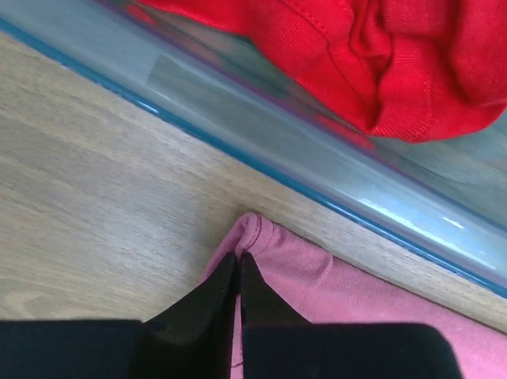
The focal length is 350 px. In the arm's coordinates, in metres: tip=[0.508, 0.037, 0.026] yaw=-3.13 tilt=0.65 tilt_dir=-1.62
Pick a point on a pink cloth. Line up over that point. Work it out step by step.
Pink cloth: at (328, 291)
Where the gripper would land: (237, 256)
Error right in the picture: about 0.041 m
Error up in the picture: about -0.017 m
Picture right, in the arm's axes = (cos(yaw), sin(yaw)) = (cos(-3.13), sin(-3.13)) = (-1.000, -0.012)
Picture up, in the arm's axes = (-sin(yaw), cos(yaw)) = (0.012, -1.000)
Move = error right * picture right + error up * picture up = 0.041 * (-1.000, -0.012) + (-0.017) * (0.012, -1.000) = (-0.041, 0.017) m
Goal = tip + move = (0.508, 0.037) + (-0.041, 0.017) = (0.467, 0.054) m
Distance to move = sqrt((-0.041)^2 + 0.017^2) = 0.044 m
Lined up before moving (within 0.02 m)? 0.044 >= 0.02, so no
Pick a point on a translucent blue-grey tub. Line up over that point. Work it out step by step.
Translucent blue-grey tub: at (453, 200)
Where the gripper would land: (237, 256)
Error right in the picture: about 0.094 m
Error up in the picture: about 0.024 m
Picture right, in the arm's axes = (cos(yaw), sin(yaw)) = (cos(-3.13), sin(-3.13)) = (-1.000, -0.012)
Picture up, in the arm's axes = (-sin(yaw), cos(yaw)) = (0.012, -1.000)
Move = error right * picture right + error up * picture up = 0.094 * (-1.000, -0.012) + 0.024 * (0.012, -1.000) = (-0.094, -0.025) m
Goal = tip + move = (0.508, 0.037) + (-0.094, -0.025) = (0.414, 0.012) m
Distance to move = sqrt((-0.094)^2 + (-0.025)^2) = 0.097 m
Lined up before moving (within 0.02 m)? 0.097 >= 0.02, so no
